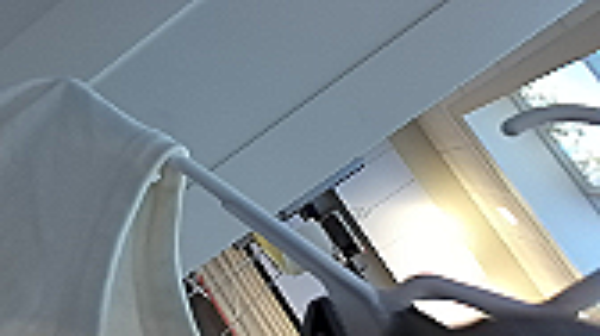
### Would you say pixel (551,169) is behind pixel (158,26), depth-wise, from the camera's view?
Yes.

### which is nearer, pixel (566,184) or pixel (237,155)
pixel (237,155)

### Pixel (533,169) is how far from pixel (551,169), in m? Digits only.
0.17

